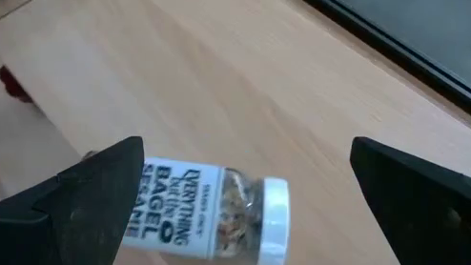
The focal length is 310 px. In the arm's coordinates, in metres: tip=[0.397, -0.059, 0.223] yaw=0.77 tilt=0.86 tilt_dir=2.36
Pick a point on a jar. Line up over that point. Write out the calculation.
Jar: at (204, 205)
Going straight down, the gripper lands at: (244, 181)
Offset right in the picture ≈ -0.018 m
Offset up in the picture ≈ -0.012 m
Picture right, in the arm's axes = (cos(yaw), sin(yaw)) = (cos(0.77), sin(0.77)) = (0.718, 0.696)
Picture up, in the arm's axes = (-sin(yaw), cos(yaw)) = (-0.696, 0.718)
Move = offset right × picture right + offset up × picture up = -0.018 × (0.718, 0.696) + (-0.012) × (-0.696, 0.718) = (-0.005, -0.021) m
New position = tip + move = (0.397, -0.059) + (-0.005, -0.021) = (0.392, -0.080) m
Distance to move = √((-0.005)² + (-0.021)²) = 0.022 m
Lined up before moving (within 0.02 m)? 0.022 ≥ 0.02, so no
